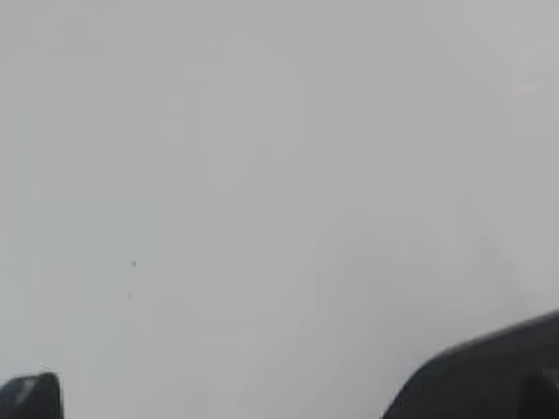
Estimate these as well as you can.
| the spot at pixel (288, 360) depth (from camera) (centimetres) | 34.0 |
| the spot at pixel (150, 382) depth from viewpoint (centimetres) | 33.2 |
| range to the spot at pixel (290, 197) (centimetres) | 36.2 |
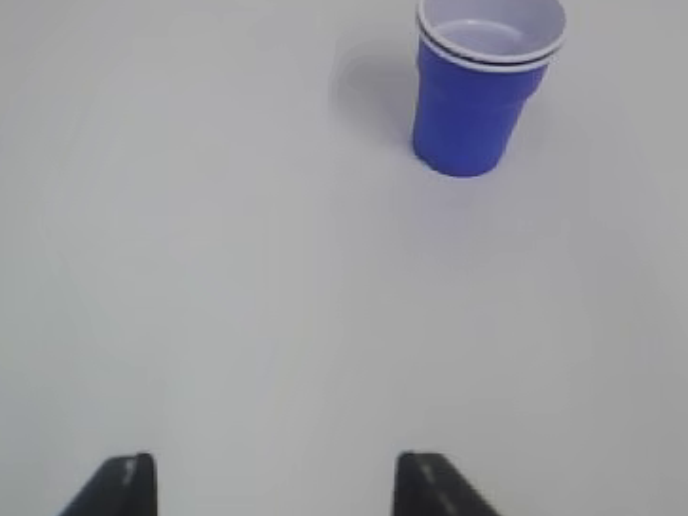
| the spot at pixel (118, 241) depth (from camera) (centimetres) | 45.6 |
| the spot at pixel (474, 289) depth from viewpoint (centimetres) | 46.2 |
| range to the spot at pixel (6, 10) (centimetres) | 56.2 |
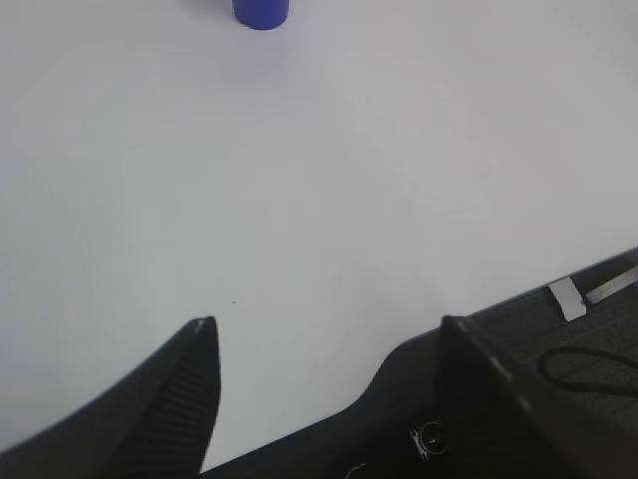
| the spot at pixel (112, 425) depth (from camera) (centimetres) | 7.6 |
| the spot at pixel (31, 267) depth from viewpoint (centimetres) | 33.6 |
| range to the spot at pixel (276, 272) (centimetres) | 35.2 |
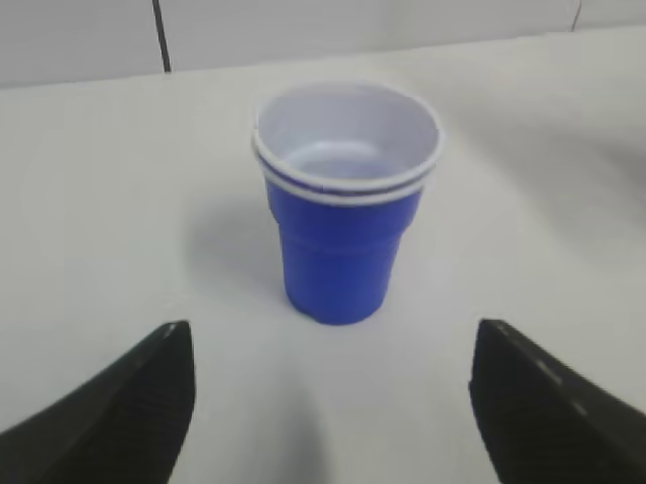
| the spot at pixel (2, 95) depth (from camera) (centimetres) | 35.7 |
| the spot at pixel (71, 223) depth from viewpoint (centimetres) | 26.5 |
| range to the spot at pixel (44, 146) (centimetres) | 31.4 |
